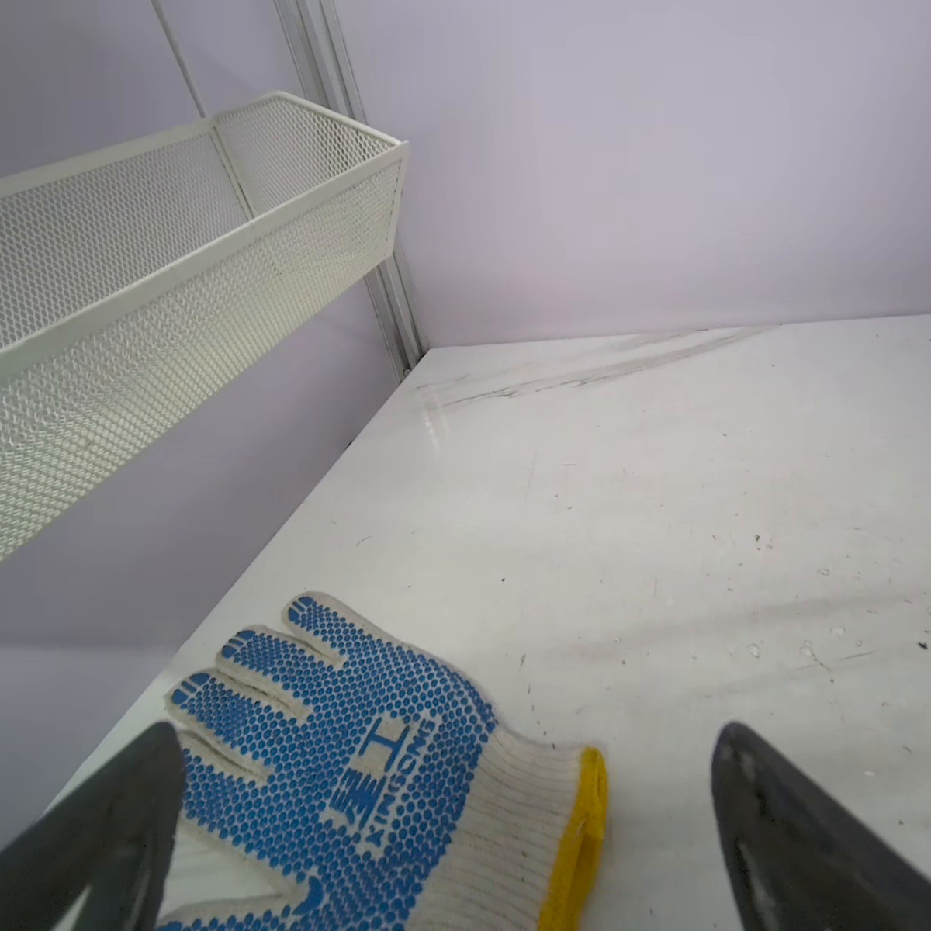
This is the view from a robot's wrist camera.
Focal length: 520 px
what's the in-plane offset to the blue-dotted glove at column 412, row 819 from the tool tip's line -> 0.014 m to the left and 0.114 m down
Tell me whether the jaws would still fall short of the blue-dotted glove at column 412, row 819 once pushed 0.025 m along their axis. -> yes
